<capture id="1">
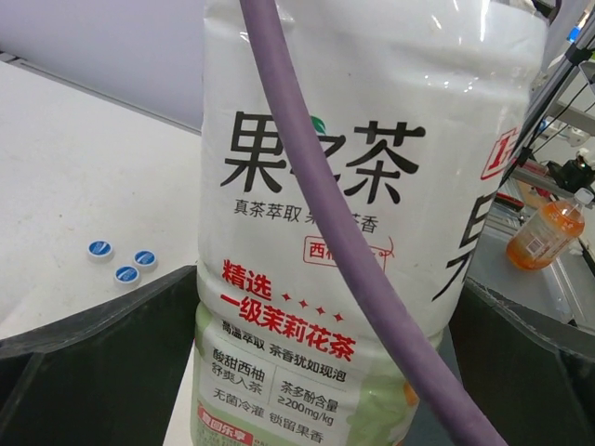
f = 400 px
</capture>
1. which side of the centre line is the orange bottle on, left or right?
Right.
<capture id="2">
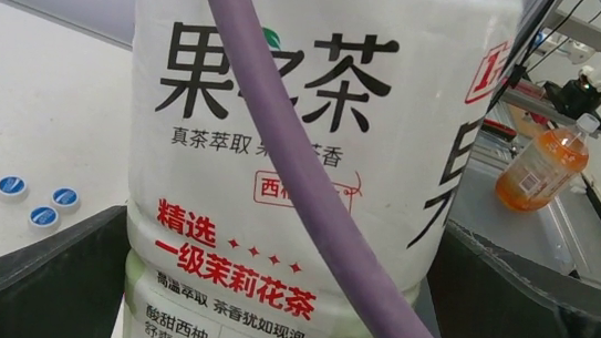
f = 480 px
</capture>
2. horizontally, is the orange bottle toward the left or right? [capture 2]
Right.
